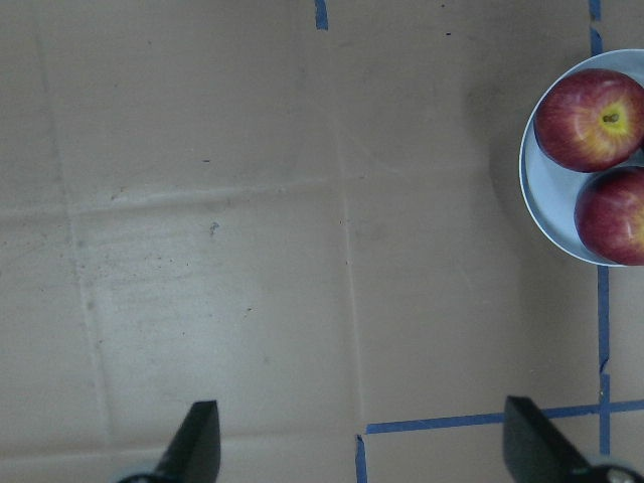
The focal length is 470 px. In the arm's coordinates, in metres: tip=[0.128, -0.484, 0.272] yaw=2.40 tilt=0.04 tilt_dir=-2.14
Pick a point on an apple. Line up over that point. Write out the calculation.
Apple: pixel (589, 118)
Where the gripper would land: (342, 287)
Error right in the picture ~ 0.181 m
Error up in the picture ~ 0.134 m
Picture right, in the arm's axes = (cos(yaw), sin(yaw)) = (cos(2.40), sin(2.40)) = (-0.737, 0.675)
Picture up, in the arm's axes = (-sin(yaw), cos(yaw)) = (-0.675, -0.737)
Move = error right * picture right + error up * picture up = 0.181 * (-0.737, 0.675) + 0.134 * (-0.675, -0.737) = (-0.224, 0.023) m
Target = tip + move = (0.128, -0.484) + (-0.224, 0.023) = (-0.096, -0.461) m
Distance to move = sqrt((-0.224)**2 + 0.023**2) = 0.225 m
Lined up before moving (within 0.02 m)? 0.225 >= 0.02, so no
